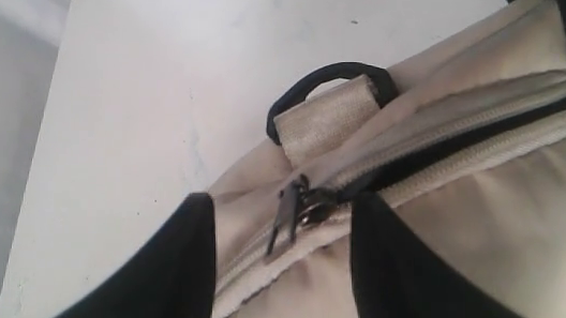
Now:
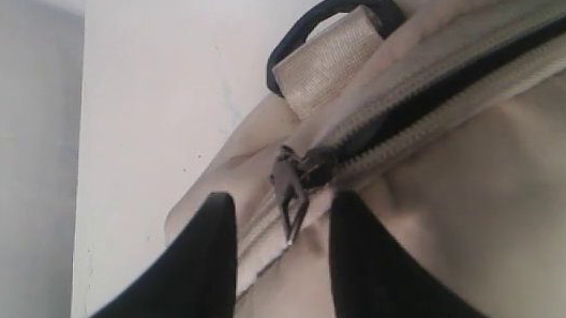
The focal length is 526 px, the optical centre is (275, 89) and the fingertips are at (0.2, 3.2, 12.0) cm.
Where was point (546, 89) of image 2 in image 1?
[511, 167]
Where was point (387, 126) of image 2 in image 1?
[379, 179]
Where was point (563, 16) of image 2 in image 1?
[532, 109]
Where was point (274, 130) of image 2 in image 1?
[266, 174]
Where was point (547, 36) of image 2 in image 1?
[518, 123]
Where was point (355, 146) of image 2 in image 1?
[351, 192]
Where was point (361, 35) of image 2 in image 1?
[360, 100]
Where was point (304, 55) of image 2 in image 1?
[306, 109]
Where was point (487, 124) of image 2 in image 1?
[461, 189]
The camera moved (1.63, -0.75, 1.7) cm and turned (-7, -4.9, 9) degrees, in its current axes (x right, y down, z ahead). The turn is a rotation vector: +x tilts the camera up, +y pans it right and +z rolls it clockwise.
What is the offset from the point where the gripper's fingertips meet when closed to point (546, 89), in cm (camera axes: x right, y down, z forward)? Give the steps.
Same point in image 1: (511, 167)
Lens distortion: small
Without the rotation = (511, 167) rotated by (7, 4.9, -9) degrees = (570, 62)
Disparity in y = 62 - 89 = -27 px
Pixels from centre = 62 - 89 = -27 px
Depth = (focal length * move down - pixels from centre * move ahead) / disparity = (526 * (-0.75) - (-27) * 1.7) / (-27) = (-394.5 - (-45.9)) / (-27) = -348.6 / (-27) = 12.9 cm
Right of the camera = (x - centre x) * depth / focal length = (546 - 275) * 12.9 / 526 = 6.6 cm
Down from the camera = (y - centre y) * depth / focal length = (89 - 89) * 12.9 / 526 = 0.0 cm
Offset = (right, down, depth) - fingertips = (6.6, 0.0, 12.9) - (0.2, 3.2, 12.0) = (6.4, -3.2, 0.9) cm
Between the fingers? no
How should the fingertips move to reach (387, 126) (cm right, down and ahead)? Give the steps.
Same point in image 1: (379, 179)
Lens distortion: small
Without the rotation = (379, 179) rotated by (7, 4.9, -9) degrees = (433, 94)
Disparity in x = 433 - 387 = 46 px
Pixels from centre = 433 - 275 = 158 px
Depth = (focal length * move right - pixels from centre * move ahead) / disparity = (526 * 1.63 - 158 * 1.7) / 46 = (857.38 - 268.6) / 46 = 588.78 / 46 = 12.8 cm
Right of the camera = (x - centre x) * depth / focal length = (387 - 275) * 12.8 / 526 = 2.7 cm
Down from the camera = (y - centre y) * depth / focal length = (126 - 89) * 12.8 / 526 = 0.9 cm
Offset = (right, down, depth) - fingertips = (2.7, 0.9, 12.8) - (0.2, 3.2, 12.0) = (2.5, -2.3, 0.8) cm
Between the fingers? no
